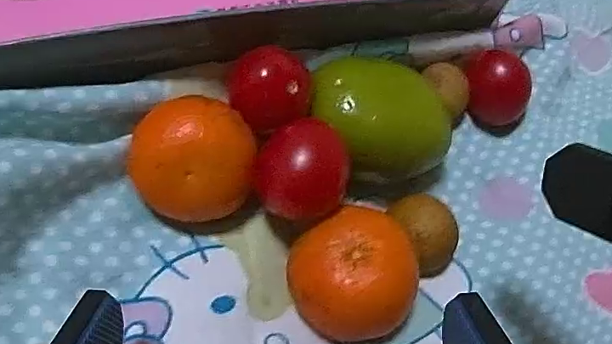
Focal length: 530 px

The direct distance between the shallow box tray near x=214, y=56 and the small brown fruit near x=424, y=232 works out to 0.09 meters.
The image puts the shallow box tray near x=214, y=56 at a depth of 0.17 meters.
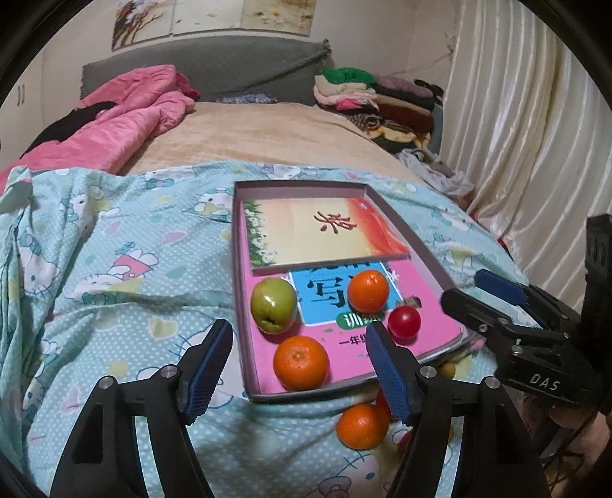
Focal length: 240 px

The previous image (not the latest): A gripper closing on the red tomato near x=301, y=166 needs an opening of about 0.03 meters.
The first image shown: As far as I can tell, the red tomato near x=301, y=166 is 0.15 meters from the camera.
